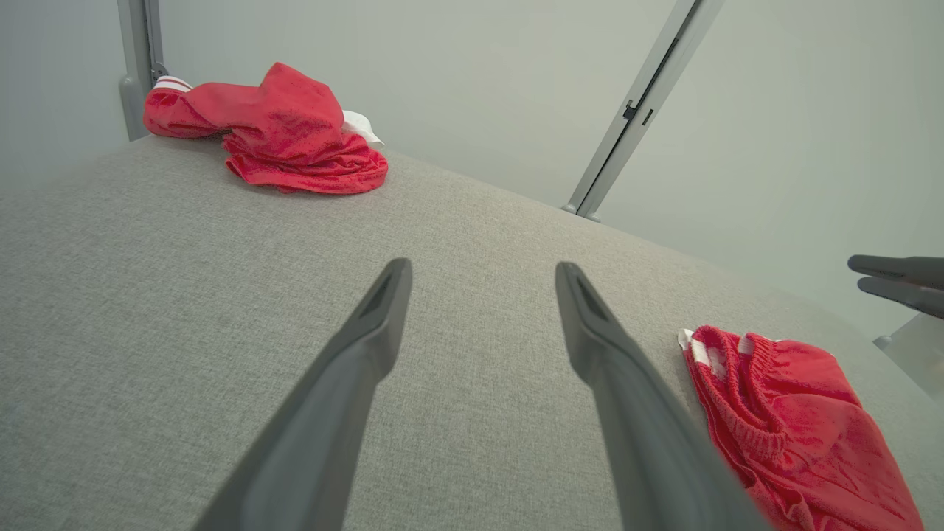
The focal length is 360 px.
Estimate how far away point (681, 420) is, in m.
0.062
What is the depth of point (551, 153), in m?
0.817
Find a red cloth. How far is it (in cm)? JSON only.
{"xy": [286, 142], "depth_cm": 30.5}
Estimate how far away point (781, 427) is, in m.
0.229
